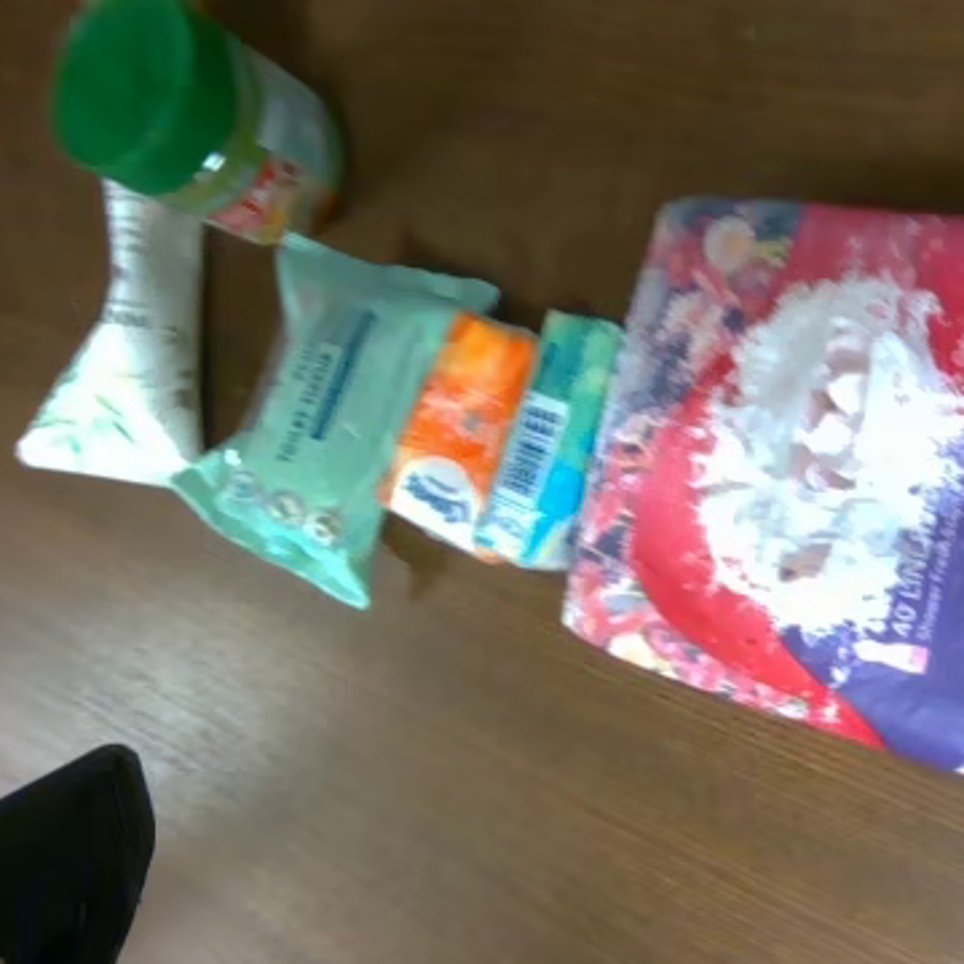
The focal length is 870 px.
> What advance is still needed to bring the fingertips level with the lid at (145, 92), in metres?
0.242 metres
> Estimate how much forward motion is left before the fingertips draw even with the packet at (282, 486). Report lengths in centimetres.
19.7 centimetres
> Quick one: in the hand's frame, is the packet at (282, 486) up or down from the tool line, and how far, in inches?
down: 2.1 inches
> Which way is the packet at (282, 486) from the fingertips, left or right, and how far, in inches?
left: 4.0 inches
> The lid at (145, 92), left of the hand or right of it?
left
